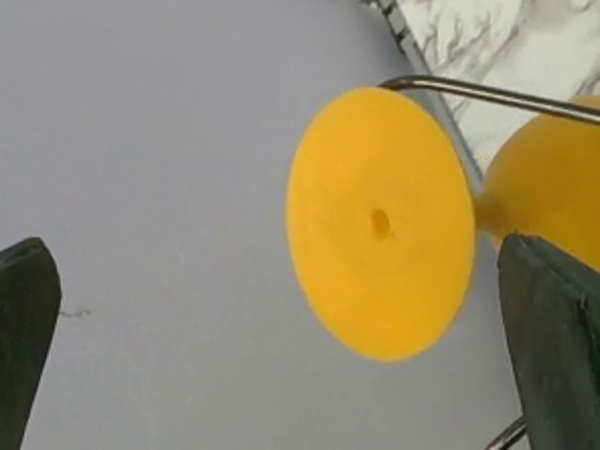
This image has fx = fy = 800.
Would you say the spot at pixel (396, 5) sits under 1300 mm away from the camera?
Yep.
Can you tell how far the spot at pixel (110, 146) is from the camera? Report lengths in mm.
500 mm.
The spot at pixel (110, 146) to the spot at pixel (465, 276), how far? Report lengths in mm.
348 mm.
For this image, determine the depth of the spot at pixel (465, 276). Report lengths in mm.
197 mm.
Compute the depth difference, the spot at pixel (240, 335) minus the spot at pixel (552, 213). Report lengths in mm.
229 mm.
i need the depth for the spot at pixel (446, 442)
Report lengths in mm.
525 mm.
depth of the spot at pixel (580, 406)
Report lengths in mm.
108 mm.
